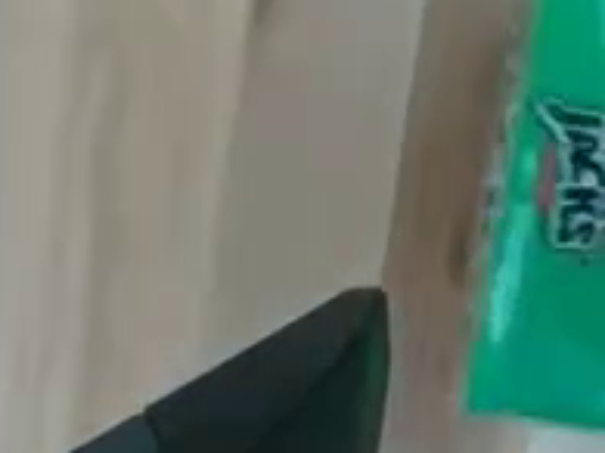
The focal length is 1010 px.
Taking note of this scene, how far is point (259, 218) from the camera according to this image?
0.268m

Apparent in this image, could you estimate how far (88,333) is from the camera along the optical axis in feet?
0.910

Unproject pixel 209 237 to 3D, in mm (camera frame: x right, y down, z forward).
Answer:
(-22, 2, 270)

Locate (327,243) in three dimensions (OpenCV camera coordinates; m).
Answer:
(0.008, 0.004, 0.265)

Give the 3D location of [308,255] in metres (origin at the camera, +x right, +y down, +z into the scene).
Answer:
(0.003, 0.007, 0.266)

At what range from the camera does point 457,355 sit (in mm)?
262

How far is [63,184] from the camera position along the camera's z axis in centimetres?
27.5

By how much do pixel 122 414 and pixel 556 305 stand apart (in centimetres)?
16.5

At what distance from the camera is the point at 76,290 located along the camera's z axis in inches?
10.90

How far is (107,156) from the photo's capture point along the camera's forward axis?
273 mm

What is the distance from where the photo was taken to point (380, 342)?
0.105m

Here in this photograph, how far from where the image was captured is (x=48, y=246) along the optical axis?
0.909 ft

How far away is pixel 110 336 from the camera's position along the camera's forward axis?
0.276 metres
